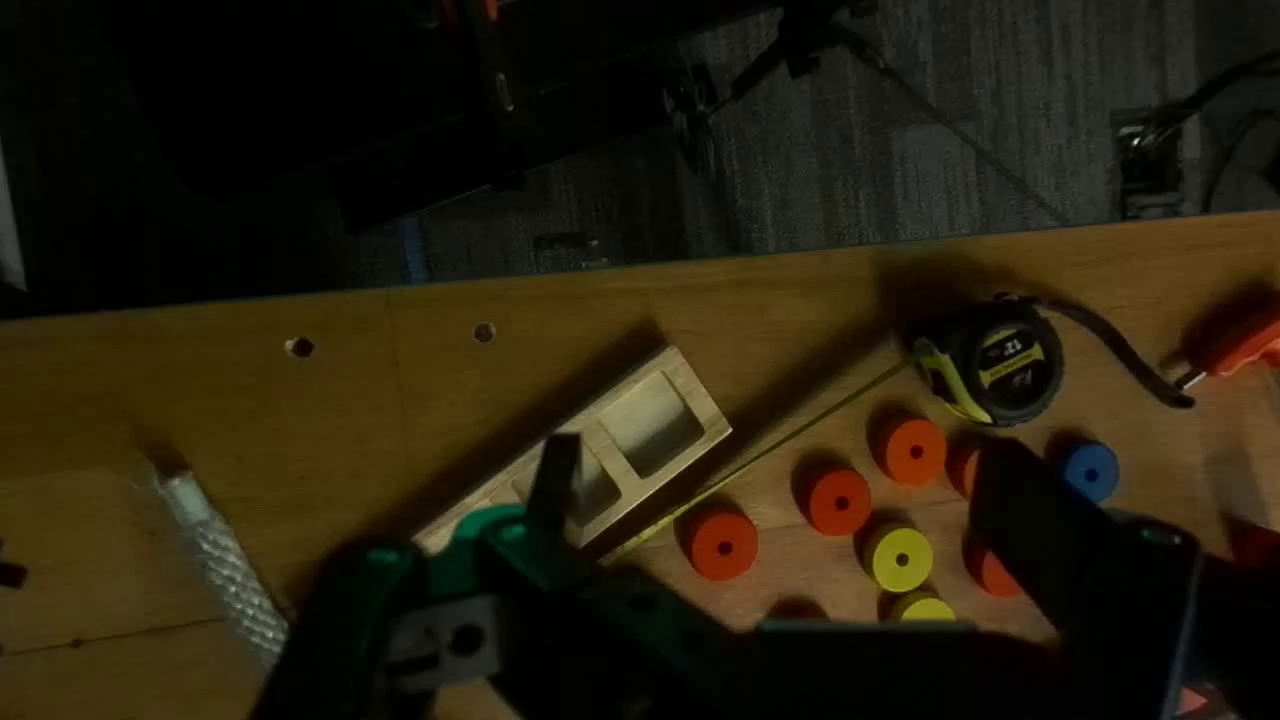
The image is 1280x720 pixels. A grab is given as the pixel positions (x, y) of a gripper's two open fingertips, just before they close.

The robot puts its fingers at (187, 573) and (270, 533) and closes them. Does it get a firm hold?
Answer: Yes

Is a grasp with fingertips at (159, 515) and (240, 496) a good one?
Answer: Yes

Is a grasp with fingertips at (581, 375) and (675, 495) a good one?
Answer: Yes

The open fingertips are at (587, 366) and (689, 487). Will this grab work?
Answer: Yes

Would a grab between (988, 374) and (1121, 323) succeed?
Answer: No

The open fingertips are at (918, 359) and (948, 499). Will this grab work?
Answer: No

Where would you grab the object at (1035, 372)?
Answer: [[984, 281], [1011, 422]]

